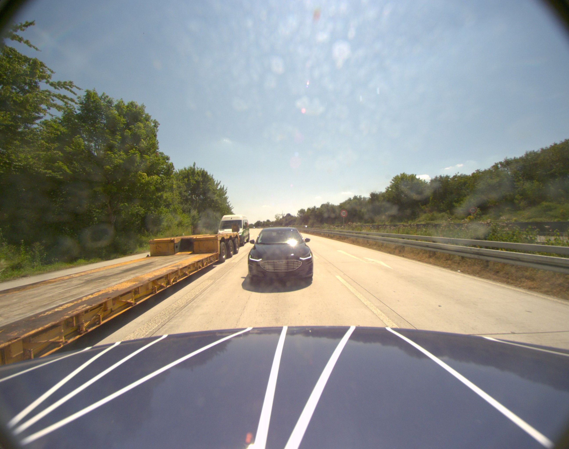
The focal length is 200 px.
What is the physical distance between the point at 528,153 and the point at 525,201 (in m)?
5.18

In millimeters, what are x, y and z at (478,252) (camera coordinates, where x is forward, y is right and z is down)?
(6535, 6320, 835)

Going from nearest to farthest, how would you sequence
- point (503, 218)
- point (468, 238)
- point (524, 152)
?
point (468, 238) < point (503, 218) < point (524, 152)

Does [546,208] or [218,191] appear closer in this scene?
[546,208]

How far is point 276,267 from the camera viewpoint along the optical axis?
475 cm

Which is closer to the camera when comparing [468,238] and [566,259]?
[566,259]

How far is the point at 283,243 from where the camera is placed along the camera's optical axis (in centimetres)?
708

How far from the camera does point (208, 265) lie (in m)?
7.13

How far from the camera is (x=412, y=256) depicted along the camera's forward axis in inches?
339

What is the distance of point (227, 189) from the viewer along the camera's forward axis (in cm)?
4337

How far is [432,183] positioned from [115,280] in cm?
3757

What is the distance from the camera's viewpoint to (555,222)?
586 inches

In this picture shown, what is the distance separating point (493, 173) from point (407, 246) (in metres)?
23.7

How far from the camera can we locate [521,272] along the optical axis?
4740mm

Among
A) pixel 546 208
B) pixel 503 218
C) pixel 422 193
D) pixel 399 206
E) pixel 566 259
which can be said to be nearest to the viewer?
pixel 566 259

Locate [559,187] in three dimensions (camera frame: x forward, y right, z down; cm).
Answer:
(1659, 2276, -321)

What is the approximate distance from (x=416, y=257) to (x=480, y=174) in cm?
2569

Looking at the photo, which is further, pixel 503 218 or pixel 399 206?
pixel 399 206

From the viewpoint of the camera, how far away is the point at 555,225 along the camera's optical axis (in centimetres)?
1483

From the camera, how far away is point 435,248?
7.46 metres

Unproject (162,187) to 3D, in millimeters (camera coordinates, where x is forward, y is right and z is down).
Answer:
(16352, -10043, -3220)

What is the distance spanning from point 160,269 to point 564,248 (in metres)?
10.9

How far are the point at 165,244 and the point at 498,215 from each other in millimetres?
28451
